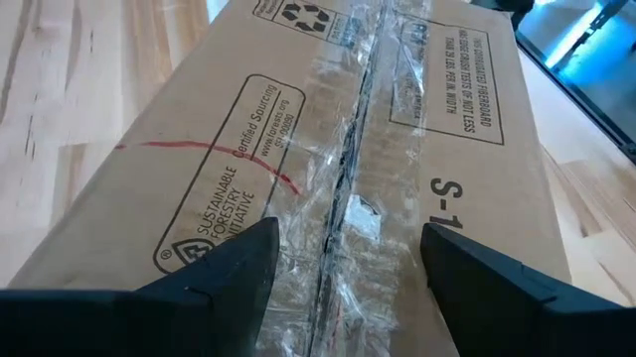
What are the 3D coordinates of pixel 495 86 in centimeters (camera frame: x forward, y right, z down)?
(16.5, 9.0, -4.9)

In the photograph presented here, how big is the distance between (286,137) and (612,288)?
0.283 metres

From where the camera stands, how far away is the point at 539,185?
130mm

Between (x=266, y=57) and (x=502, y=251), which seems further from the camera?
(x=266, y=57)

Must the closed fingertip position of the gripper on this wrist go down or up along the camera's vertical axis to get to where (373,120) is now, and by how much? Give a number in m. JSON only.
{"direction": "up", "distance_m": 0.046}

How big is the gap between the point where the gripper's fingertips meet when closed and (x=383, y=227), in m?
0.012

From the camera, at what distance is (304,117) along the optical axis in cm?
13.6

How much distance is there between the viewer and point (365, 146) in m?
0.131

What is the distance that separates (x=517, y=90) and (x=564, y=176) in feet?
0.632

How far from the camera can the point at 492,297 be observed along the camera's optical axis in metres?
0.069

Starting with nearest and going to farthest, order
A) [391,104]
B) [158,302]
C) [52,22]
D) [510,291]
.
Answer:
1. [158,302]
2. [510,291]
3. [391,104]
4. [52,22]

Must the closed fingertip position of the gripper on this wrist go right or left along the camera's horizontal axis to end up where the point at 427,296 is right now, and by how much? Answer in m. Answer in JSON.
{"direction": "right", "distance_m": 0.024}

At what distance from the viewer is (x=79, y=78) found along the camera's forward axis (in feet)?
0.819

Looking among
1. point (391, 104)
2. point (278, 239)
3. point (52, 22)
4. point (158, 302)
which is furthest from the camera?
point (52, 22)

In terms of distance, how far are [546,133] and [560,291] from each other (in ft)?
1.088

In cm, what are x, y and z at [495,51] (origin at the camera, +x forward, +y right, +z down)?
(18.2, 9.9, -7.5)

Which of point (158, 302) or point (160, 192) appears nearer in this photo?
point (158, 302)

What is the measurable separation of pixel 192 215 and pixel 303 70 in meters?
0.084

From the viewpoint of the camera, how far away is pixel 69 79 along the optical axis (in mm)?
247

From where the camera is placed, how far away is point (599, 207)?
28.8 centimetres

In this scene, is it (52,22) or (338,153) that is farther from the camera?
(52,22)

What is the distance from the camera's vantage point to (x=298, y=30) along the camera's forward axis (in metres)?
0.166

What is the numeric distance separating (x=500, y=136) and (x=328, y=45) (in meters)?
0.093

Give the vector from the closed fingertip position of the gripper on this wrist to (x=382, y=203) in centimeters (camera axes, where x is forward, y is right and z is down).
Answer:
(0.8, 1.2, -1.1)

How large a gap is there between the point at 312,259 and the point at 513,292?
2.28 inches

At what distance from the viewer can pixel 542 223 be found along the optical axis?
11.9 centimetres

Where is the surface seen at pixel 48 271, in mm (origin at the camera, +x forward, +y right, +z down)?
(92, -79, 26)
